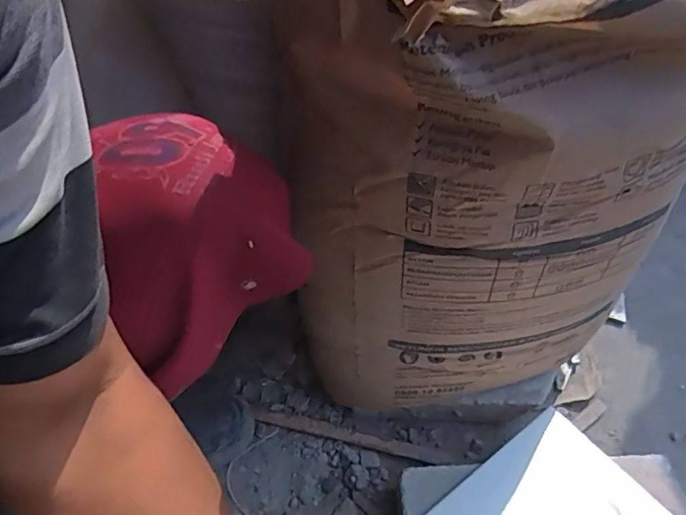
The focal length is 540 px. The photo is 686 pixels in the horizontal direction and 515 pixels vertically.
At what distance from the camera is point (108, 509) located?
0.890 feet

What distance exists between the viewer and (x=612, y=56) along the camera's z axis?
0.312 meters

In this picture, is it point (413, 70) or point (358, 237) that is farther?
point (358, 237)

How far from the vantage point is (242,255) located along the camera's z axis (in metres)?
0.317

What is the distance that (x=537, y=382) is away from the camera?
62.8 centimetres

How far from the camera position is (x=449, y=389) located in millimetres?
580

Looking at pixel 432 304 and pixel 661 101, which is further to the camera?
pixel 432 304

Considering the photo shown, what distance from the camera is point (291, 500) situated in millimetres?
627

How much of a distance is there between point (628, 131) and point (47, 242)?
31.5 cm

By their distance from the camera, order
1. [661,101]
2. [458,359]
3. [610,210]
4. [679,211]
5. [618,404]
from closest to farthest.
1. [661,101]
2. [610,210]
3. [458,359]
4. [618,404]
5. [679,211]

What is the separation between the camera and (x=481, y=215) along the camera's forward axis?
0.371 metres

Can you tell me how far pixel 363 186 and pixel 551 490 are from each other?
1.265 feet

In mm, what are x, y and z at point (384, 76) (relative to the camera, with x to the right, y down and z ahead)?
(24, -107, 319)

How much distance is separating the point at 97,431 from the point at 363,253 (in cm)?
23.7

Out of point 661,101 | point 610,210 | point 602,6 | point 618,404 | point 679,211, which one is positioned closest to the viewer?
point 602,6

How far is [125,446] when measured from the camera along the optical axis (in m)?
0.276

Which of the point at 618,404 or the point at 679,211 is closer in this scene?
the point at 618,404

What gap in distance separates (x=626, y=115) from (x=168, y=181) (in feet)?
0.865

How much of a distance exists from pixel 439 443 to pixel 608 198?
1.336ft

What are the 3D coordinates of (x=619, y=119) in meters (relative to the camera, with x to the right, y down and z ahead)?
(0.161, -0.080, 0.313)

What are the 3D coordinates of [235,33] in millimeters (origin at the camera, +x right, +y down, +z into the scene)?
(-102, -211, 508)

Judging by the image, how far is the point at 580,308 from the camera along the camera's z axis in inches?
19.27

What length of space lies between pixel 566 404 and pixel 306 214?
449 millimetres
